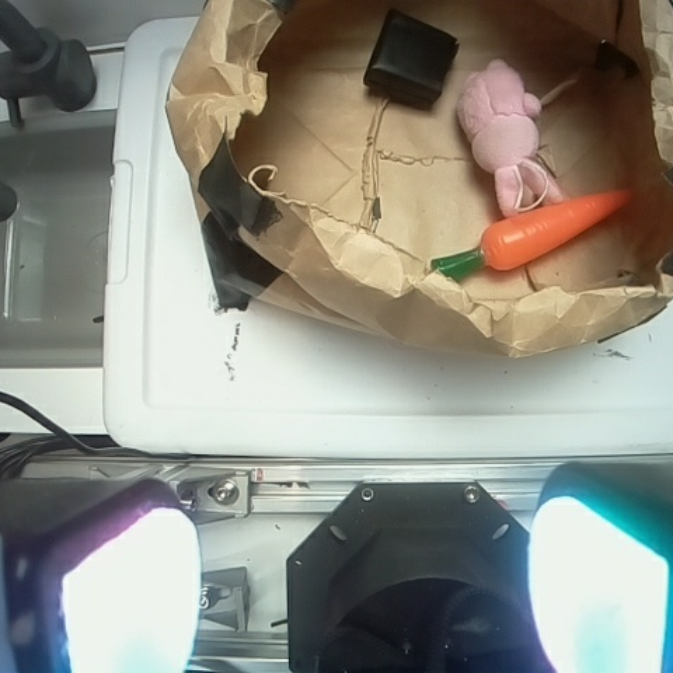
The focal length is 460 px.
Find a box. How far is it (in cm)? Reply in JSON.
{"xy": [410, 58], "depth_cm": 28.3}
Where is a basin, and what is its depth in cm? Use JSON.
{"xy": [28, 267], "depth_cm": 30.5}
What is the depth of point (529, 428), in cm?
27.8
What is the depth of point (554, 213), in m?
0.26
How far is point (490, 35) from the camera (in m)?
0.29
